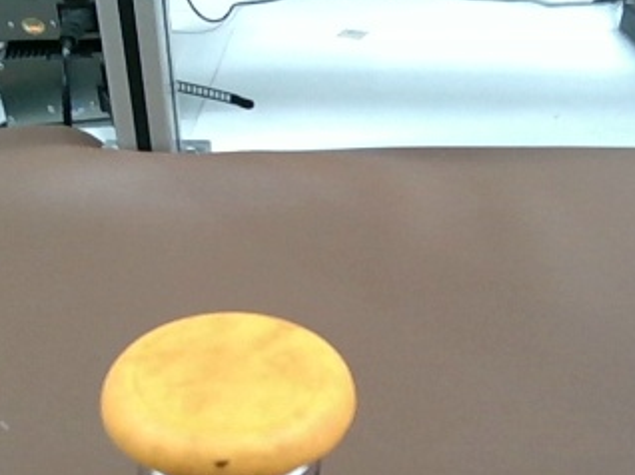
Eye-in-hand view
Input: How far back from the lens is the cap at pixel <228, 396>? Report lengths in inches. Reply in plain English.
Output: Looking through the camera, the cap at pixel <228, 396> is about 4.3in away.
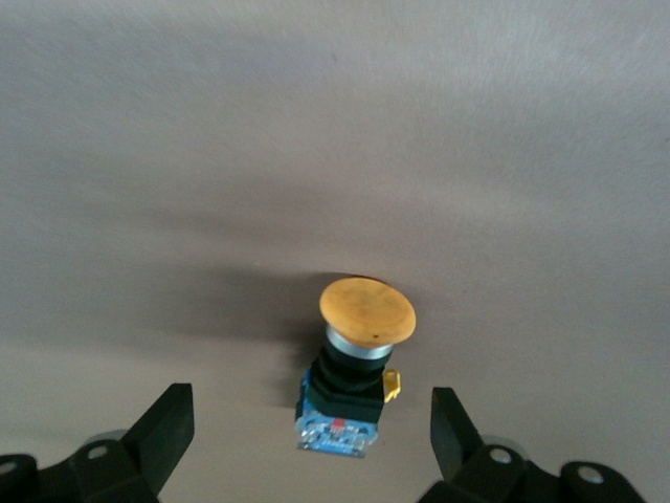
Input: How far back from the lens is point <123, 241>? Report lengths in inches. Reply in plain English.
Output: Looking through the camera, point <123, 241> is about 6.8in away.
